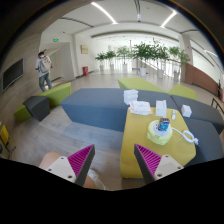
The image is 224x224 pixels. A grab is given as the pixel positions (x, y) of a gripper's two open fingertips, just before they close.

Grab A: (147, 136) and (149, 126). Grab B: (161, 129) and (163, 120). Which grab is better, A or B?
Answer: B

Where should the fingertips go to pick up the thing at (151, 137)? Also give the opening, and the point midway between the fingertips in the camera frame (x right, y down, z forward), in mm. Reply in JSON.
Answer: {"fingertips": [[156, 119], [171, 126]], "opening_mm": 86, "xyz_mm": [245, 52, 355]}

